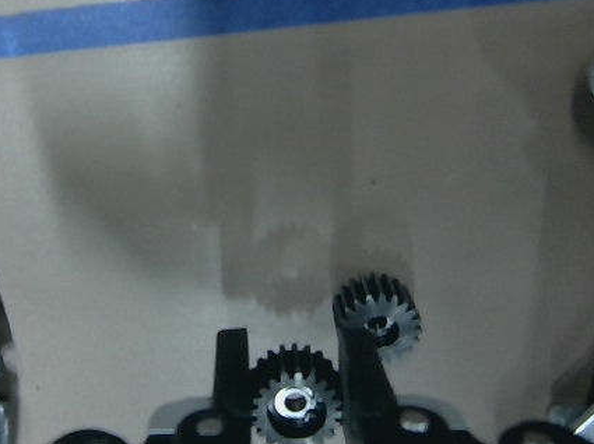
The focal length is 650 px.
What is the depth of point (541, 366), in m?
0.181
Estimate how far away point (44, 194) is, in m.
0.164
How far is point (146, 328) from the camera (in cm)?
17.7
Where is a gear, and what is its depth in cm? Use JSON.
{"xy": [297, 411], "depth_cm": 13.7}
